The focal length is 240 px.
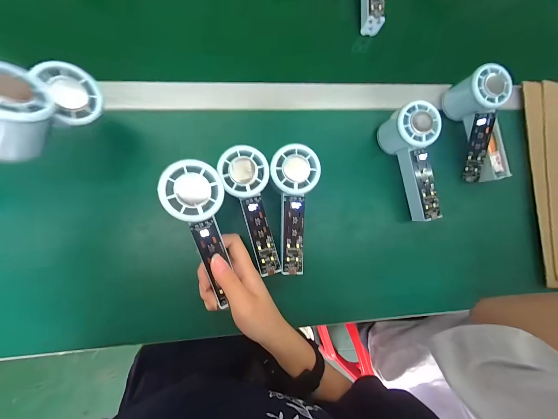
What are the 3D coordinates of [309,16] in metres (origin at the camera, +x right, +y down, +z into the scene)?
(0.068, -0.435, 0.554)

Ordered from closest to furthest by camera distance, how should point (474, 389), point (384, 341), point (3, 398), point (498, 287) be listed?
point (474, 389) < point (498, 287) < point (384, 341) < point (3, 398)

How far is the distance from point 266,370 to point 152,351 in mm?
210

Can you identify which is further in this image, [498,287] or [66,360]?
[66,360]

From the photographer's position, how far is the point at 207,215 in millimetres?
239

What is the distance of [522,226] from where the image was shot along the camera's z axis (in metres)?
0.363

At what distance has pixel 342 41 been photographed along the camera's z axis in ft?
1.746

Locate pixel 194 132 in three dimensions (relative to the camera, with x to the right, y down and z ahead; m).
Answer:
(-0.146, -0.131, 0.420)

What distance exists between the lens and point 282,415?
22.6 centimetres

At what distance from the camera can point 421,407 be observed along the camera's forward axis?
0.245 m

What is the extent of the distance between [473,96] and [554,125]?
151 mm

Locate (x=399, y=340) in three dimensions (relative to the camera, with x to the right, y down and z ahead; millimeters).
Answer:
(223, 243, 454)

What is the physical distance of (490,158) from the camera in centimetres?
34.5

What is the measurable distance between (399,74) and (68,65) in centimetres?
107.9

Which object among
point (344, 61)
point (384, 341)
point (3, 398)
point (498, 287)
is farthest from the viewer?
point (3, 398)

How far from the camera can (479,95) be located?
323 mm

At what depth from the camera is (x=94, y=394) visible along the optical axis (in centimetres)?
91.9

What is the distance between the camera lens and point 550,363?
0.194m

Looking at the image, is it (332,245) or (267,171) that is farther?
(332,245)

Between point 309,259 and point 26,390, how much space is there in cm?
121.4

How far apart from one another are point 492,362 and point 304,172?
0.820ft

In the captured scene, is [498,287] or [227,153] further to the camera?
[498,287]

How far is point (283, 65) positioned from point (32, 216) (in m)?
0.596
